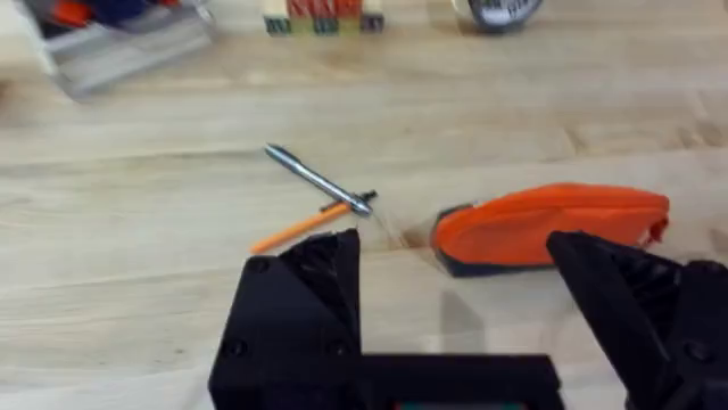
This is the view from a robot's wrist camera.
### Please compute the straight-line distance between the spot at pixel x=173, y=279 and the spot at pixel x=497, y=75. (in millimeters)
Approximately 457 millimeters

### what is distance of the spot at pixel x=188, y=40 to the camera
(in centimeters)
Approximately 50.8 centimeters

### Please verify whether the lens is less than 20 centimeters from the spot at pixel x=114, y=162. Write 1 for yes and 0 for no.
0

